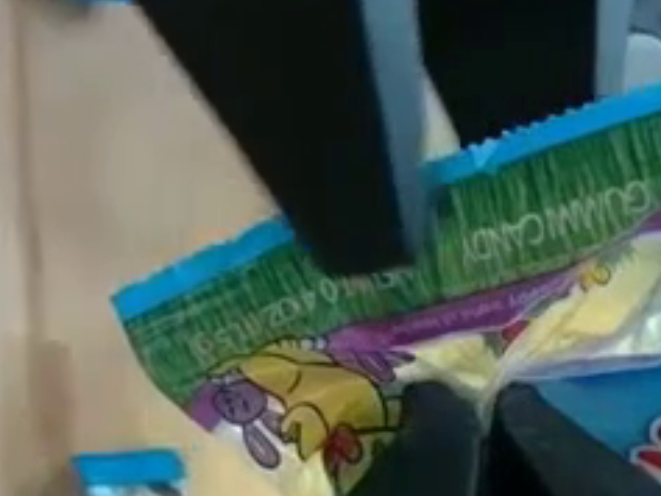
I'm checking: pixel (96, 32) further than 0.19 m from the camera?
yes
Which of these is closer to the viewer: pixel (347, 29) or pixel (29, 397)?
pixel (347, 29)
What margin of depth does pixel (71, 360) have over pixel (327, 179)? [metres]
0.181 m
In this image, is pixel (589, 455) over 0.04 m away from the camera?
yes
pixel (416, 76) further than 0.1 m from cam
no
